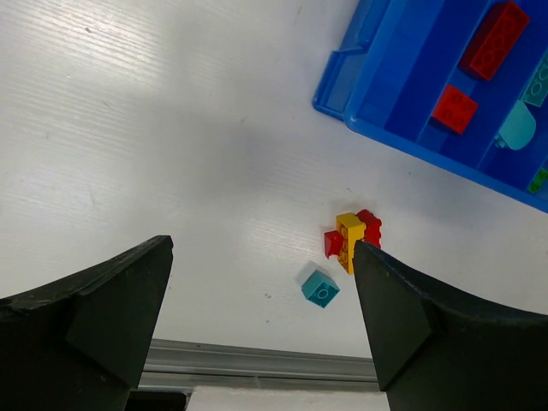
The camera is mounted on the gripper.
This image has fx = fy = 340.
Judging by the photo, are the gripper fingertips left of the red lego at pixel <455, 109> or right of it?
left
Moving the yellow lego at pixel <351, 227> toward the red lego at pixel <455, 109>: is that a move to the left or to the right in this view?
right
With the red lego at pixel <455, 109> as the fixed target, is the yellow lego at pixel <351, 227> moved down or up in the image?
up
